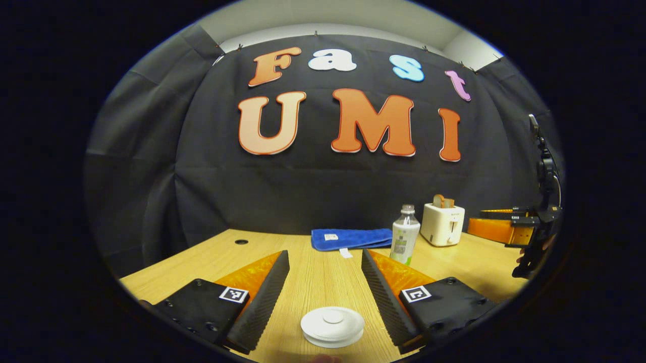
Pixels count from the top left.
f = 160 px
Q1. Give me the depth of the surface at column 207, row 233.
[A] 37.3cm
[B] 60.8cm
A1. B

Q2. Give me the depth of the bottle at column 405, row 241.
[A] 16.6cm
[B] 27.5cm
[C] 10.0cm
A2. B

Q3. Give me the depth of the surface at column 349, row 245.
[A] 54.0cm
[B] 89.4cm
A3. A

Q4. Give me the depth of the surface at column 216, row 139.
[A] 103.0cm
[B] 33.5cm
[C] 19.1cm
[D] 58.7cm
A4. D

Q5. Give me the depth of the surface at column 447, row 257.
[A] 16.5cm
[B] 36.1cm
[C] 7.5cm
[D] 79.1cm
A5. B

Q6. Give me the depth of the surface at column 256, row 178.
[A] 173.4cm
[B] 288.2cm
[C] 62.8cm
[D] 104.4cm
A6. C

